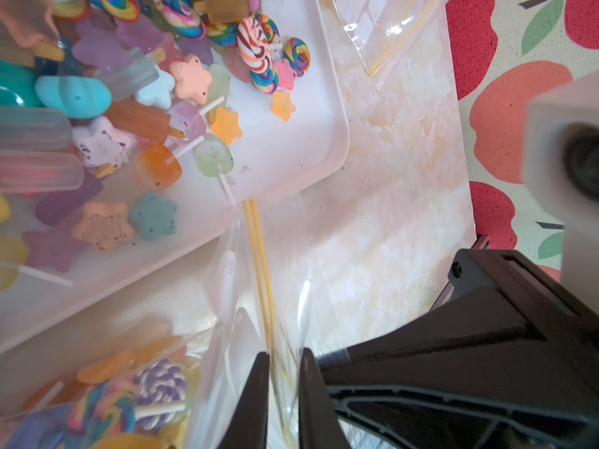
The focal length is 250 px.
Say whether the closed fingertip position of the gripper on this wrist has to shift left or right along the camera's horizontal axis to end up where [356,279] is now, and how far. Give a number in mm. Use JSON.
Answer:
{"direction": "right", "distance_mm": 64}

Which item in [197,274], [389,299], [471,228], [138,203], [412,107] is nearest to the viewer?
[138,203]

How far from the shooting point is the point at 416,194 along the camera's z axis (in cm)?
34.7

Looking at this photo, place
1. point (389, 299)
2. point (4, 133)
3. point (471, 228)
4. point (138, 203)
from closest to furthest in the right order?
1. point (4, 133)
2. point (138, 203)
3. point (389, 299)
4. point (471, 228)

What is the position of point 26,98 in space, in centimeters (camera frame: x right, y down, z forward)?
(-10.2, -4.4, 8.4)

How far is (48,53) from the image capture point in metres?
0.087

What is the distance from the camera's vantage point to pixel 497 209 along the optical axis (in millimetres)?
533

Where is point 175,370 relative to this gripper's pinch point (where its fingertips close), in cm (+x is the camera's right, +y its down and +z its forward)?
(-5.8, 2.4, 3.4)

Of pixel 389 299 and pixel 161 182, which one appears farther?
pixel 389 299

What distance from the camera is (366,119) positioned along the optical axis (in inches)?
10.66

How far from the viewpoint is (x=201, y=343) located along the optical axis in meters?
0.153

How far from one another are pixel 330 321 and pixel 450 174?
0.330 metres

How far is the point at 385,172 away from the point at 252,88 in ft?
0.599

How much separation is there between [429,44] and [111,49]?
16.54 inches

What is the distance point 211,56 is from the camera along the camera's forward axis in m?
0.147

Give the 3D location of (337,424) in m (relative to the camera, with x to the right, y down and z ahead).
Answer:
(0.009, 0.046, 0.064)

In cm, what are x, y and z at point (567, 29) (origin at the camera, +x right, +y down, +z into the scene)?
(38.6, -26.5, 39.4)

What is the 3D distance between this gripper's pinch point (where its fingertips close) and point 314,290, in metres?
0.118

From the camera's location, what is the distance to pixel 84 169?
0.335 ft

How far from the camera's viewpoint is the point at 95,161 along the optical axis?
10.5 cm

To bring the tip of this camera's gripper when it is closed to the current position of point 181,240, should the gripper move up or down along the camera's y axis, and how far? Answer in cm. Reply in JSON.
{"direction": "up", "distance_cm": 4.0}

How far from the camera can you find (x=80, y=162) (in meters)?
0.099

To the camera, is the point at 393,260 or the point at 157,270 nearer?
the point at 157,270

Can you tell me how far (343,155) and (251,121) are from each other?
3.50 inches

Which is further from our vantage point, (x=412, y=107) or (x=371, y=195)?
(x=412, y=107)

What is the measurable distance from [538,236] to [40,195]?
26.97 inches
